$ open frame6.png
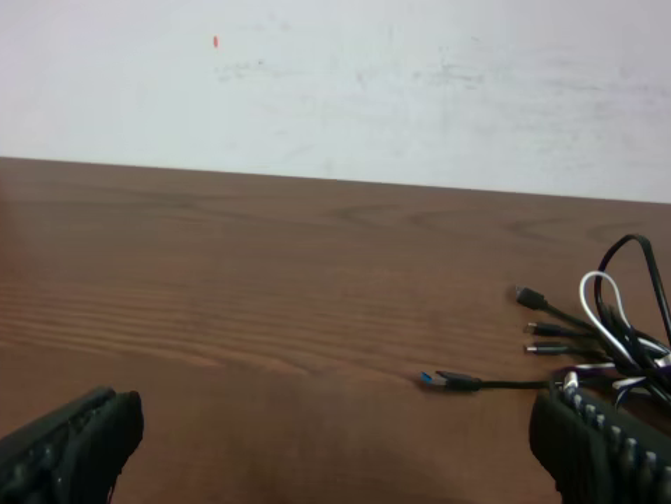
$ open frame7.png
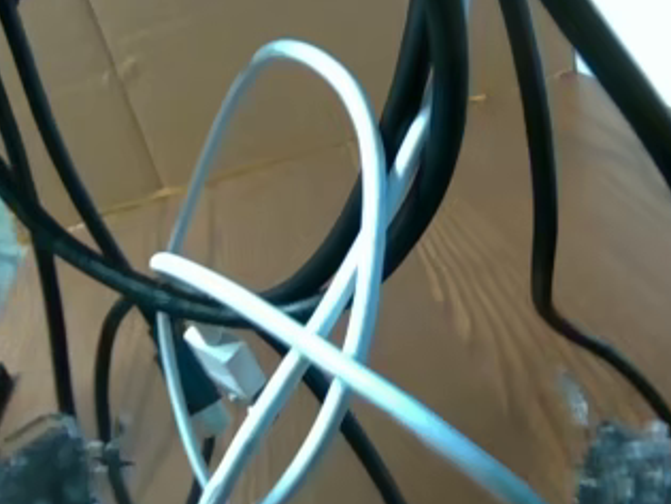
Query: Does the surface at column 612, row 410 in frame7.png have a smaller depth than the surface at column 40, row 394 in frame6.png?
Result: no
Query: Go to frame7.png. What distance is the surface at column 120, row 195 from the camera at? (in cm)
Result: 94.6 centimetres
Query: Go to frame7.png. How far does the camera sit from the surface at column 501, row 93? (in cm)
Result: 96.5 centimetres
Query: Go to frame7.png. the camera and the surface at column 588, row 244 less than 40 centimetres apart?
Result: no
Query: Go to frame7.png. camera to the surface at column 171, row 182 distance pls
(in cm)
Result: 95.1 centimetres
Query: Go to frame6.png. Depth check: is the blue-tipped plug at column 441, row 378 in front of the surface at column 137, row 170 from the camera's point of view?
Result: yes
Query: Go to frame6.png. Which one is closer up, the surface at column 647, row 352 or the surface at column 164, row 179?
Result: the surface at column 647, row 352
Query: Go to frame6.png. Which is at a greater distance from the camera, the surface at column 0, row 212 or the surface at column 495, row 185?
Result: the surface at column 495, row 185
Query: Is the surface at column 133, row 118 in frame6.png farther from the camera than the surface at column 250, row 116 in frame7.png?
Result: no
